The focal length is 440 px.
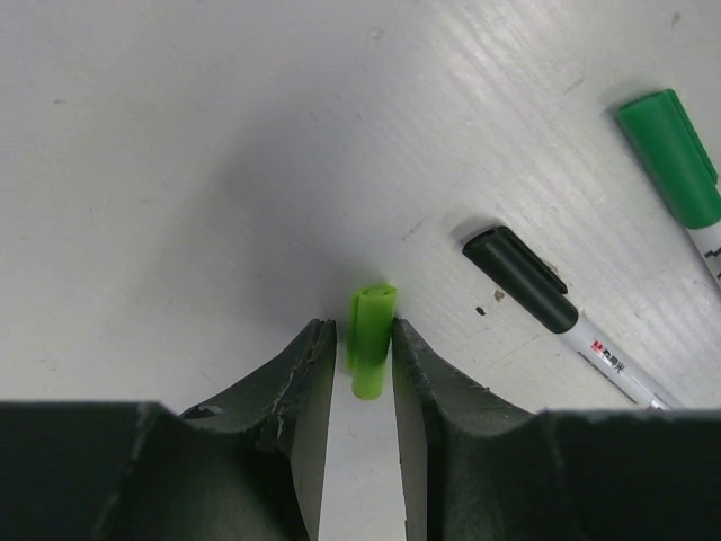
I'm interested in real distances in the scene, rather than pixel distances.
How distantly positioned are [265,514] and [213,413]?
18mm

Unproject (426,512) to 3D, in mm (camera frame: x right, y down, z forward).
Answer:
(10, 36, 67)

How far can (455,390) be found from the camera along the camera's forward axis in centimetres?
8.6

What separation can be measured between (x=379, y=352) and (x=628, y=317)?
0.083 metres

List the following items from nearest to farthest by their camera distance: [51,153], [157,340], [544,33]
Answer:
[544,33] → [51,153] → [157,340]

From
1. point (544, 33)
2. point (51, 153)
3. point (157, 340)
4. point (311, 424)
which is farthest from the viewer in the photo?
point (157, 340)

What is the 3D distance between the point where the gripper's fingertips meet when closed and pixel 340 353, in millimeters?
14

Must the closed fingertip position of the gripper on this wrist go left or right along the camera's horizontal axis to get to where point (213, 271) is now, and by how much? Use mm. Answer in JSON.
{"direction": "left", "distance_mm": 49}

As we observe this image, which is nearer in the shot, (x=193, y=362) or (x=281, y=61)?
(x=281, y=61)

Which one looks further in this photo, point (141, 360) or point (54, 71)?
point (141, 360)

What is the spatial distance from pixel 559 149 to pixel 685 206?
0.038 metres

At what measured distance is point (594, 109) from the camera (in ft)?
0.391

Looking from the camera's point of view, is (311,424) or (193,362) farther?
(193,362)

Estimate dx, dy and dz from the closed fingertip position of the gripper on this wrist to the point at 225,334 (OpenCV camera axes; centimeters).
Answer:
(-4.8, 0.3, 0.7)

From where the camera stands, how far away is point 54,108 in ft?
0.418

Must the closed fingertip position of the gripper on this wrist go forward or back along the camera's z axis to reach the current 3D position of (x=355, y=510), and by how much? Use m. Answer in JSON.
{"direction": "forward", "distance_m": 0.040}

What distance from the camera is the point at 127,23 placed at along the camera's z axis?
0.117 metres

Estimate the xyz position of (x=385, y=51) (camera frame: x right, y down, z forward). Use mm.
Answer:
(7, -59, 116)

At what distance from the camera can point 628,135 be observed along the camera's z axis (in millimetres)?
121

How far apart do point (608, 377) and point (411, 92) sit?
0.356 ft

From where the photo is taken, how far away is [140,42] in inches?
4.68

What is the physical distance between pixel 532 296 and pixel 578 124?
5.0 centimetres

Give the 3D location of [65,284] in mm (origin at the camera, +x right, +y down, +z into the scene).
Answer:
(-102, 3, 152)

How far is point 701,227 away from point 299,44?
4.78 inches

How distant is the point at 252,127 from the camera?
12.6cm

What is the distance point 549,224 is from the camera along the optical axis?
0.436 feet

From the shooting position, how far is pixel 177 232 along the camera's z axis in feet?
0.463
